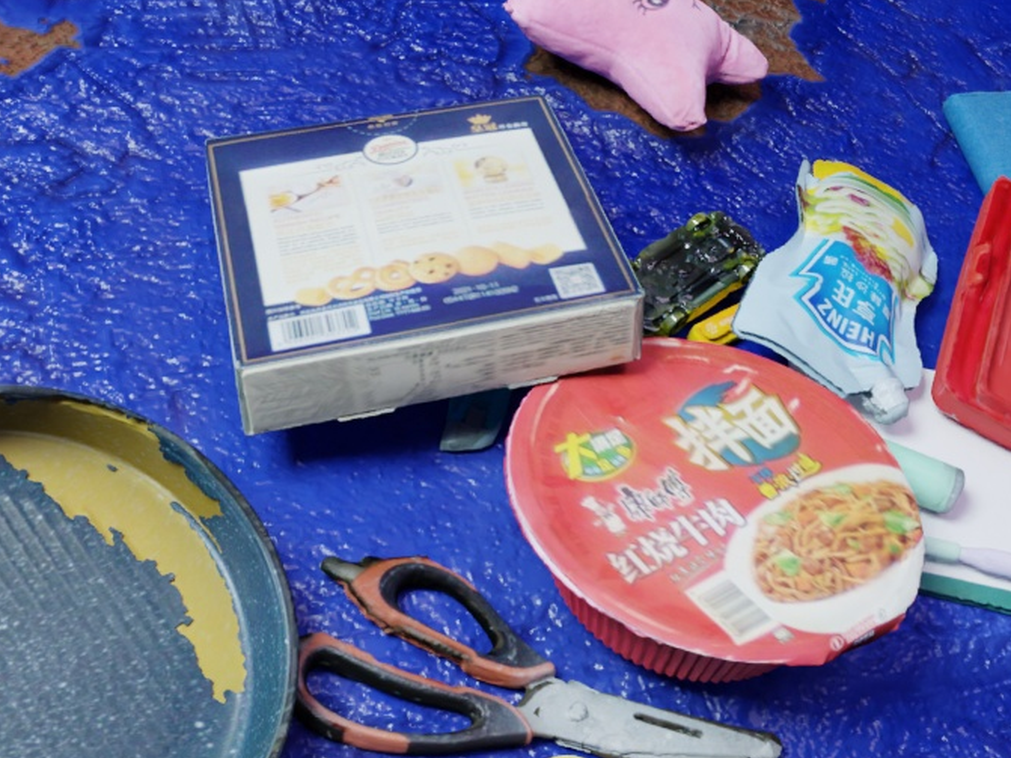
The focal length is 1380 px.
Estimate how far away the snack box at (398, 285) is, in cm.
67.1
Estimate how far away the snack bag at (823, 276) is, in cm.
79.2
